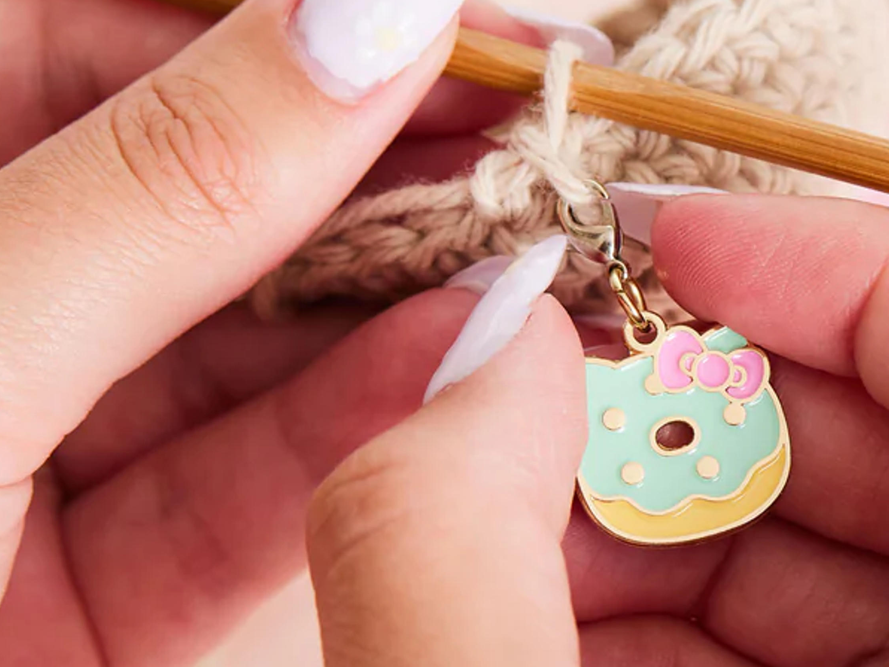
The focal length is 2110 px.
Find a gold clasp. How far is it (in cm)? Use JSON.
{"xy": [612, 258], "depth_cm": 16.9}
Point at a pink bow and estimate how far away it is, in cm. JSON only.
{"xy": [709, 366], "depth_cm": 16.7}
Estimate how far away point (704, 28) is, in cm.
17.3
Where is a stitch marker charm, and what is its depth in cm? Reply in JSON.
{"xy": [674, 419], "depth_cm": 16.6}
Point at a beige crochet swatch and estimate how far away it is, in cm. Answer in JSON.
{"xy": [674, 34], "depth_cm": 17.4}
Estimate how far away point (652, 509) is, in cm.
16.5
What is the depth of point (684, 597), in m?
0.17
